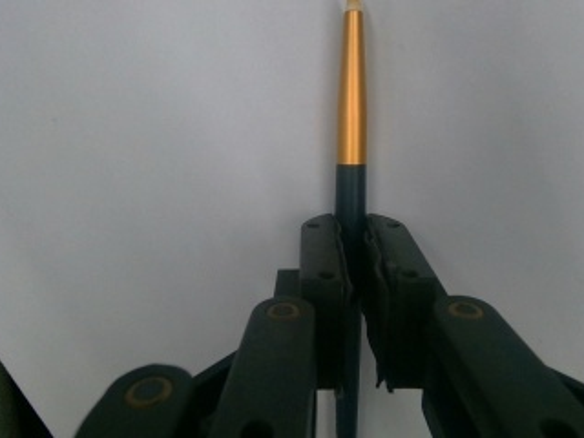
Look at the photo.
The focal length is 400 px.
Need depth of the pen at (x=351, y=110) from the camera. (Unit: mm) Roughly is fine. -> around 100 millimetres
Need depth of the white table at (x=112, y=137) from the camera. (Unit: mm) Roughly is fine. -> around 109 millimetres
Need depth of pixel (x=469, y=61) from the camera. (Unit: mm) Roughly is fine. -> around 99 millimetres
Need depth of pixel (x=577, y=269) from the camera. (Unit: mm) Roughly is fine. -> around 108 millimetres
